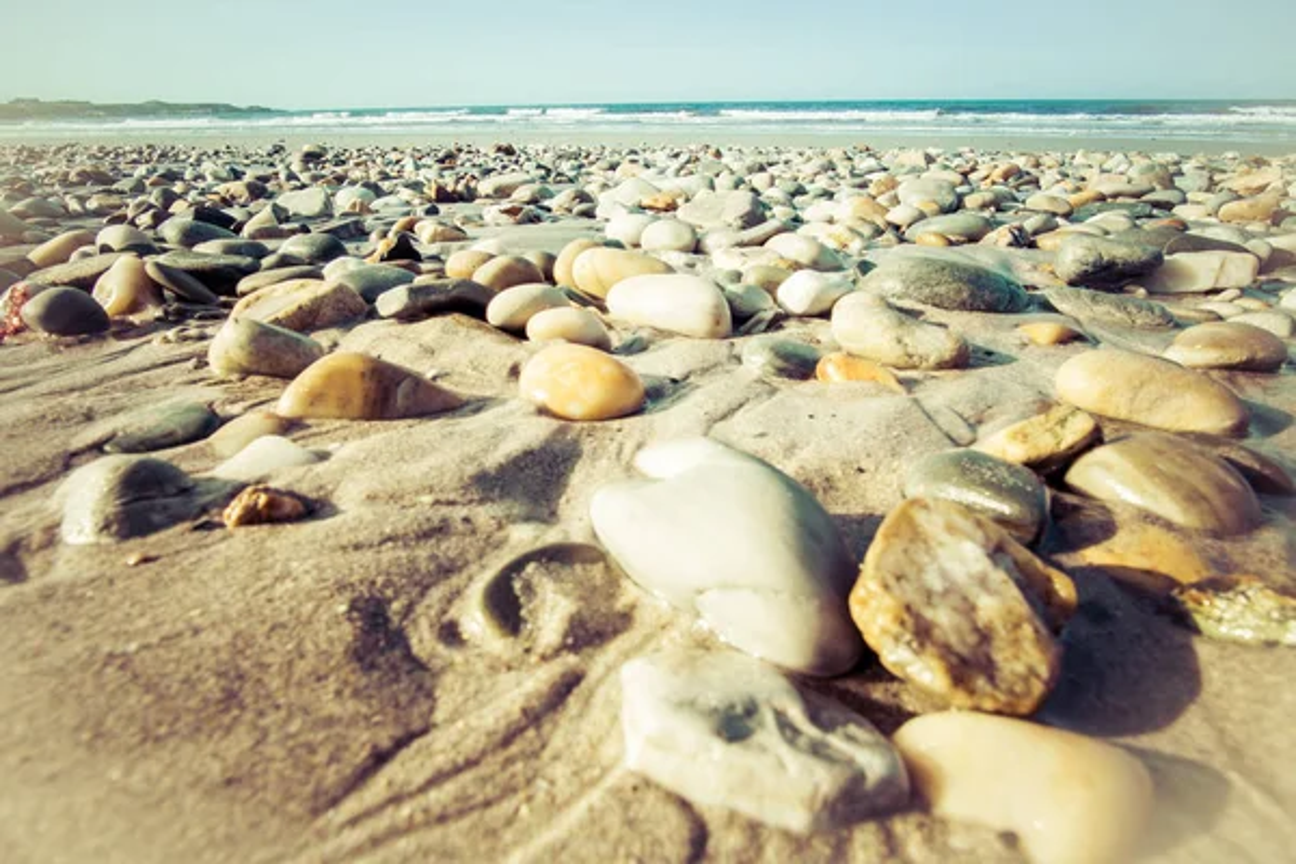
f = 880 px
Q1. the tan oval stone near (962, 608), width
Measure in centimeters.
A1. 8.2

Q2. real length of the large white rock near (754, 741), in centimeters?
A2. 9.7

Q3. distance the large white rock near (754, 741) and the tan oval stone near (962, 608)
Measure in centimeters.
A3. 9.1

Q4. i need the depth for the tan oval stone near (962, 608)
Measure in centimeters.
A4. 31.3

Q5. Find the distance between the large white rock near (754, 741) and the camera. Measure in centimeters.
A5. 28.1

